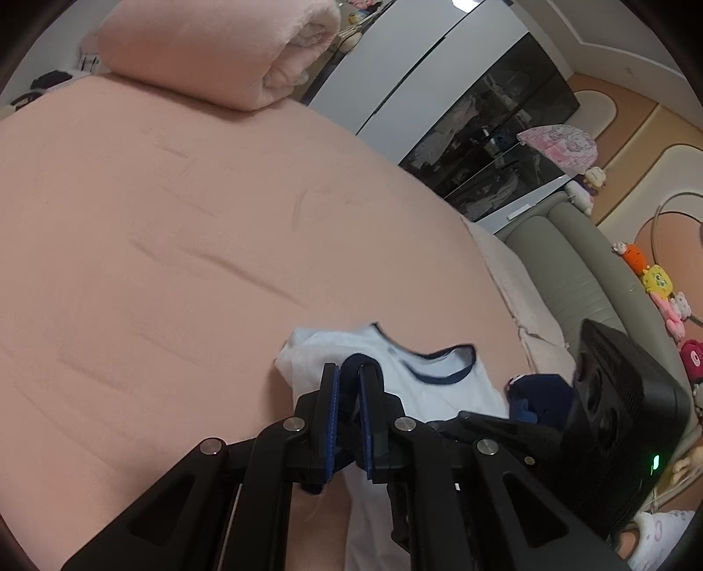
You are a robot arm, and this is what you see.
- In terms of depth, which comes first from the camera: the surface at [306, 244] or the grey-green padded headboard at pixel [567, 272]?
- The nearer one is the surface at [306, 244].
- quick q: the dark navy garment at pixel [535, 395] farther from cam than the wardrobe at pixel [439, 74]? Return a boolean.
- False
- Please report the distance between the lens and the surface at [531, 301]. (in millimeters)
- It's 909 millimeters away.
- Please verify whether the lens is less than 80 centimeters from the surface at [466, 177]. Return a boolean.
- False
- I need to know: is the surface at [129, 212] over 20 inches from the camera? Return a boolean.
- False
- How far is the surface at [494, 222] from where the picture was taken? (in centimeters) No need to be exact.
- Looks like 161 centimeters.
